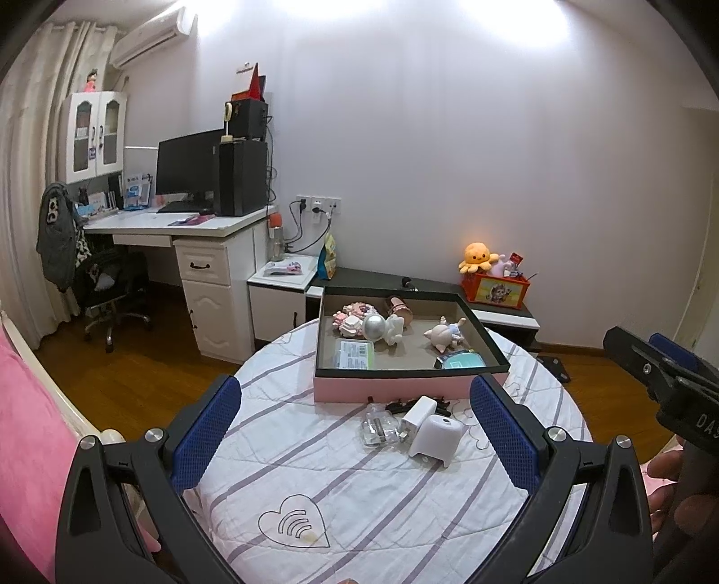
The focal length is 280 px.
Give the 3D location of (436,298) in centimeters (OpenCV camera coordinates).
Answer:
(17.2, 0.5, 55.5)

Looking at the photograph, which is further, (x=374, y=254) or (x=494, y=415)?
(x=374, y=254)

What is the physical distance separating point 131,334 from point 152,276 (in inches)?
26.60

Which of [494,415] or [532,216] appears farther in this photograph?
[532,216]

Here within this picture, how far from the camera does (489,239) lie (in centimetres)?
138.8

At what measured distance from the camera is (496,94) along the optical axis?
3.365 feet

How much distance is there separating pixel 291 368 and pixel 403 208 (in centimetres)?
120.3

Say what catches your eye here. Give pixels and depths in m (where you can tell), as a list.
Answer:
- white charger (419,412): 0.304 m
- clear glass bottle (378,430)
- black hair clip (397,407): 0.344 m
- white desk (136,221): 1.184 m
- pink box (386,387): 0.345 m

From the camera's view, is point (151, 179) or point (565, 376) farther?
point (151, 179)

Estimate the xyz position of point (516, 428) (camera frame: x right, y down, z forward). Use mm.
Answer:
(51, 41, 68)

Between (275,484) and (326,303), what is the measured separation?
14.07 inches

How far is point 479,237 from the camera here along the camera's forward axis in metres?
1.397

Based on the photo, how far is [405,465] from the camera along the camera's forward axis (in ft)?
0.883

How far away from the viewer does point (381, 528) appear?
197 millimetres

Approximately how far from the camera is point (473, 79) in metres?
1.015

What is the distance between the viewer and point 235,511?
0.194 m

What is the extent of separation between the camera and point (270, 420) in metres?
0.309

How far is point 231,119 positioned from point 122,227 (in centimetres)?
81.7
